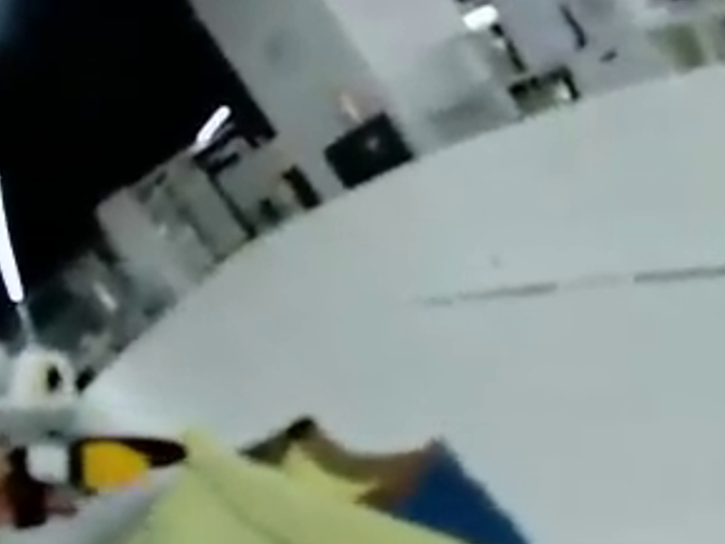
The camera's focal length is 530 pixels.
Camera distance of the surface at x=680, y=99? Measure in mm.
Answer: The depth is 542 millimetres.
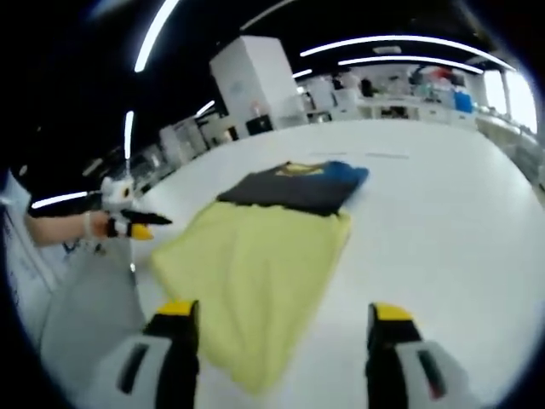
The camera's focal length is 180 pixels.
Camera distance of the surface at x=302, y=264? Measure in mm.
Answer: The depth is 197 millimetres.
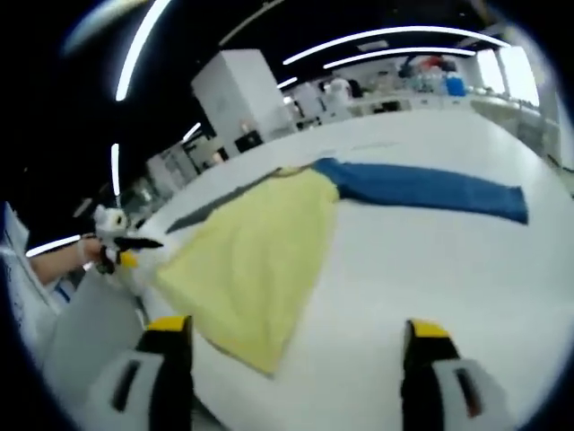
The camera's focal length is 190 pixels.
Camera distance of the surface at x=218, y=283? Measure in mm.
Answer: The depth is 231 millimetres.
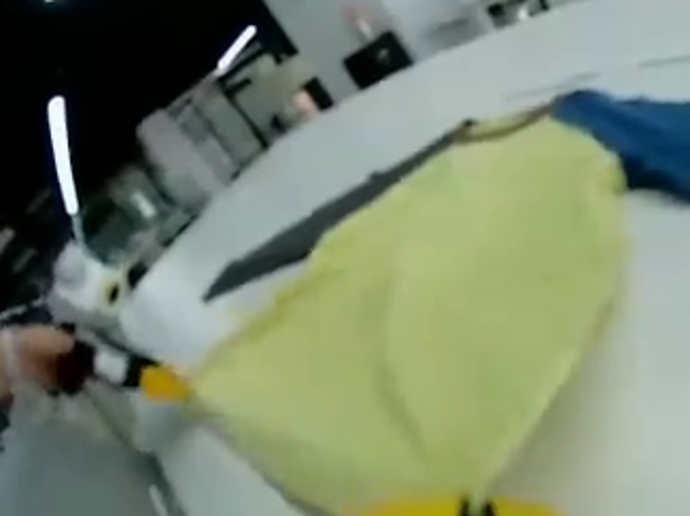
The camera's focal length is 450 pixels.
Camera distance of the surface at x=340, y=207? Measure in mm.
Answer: The depth is 571 millimetres.
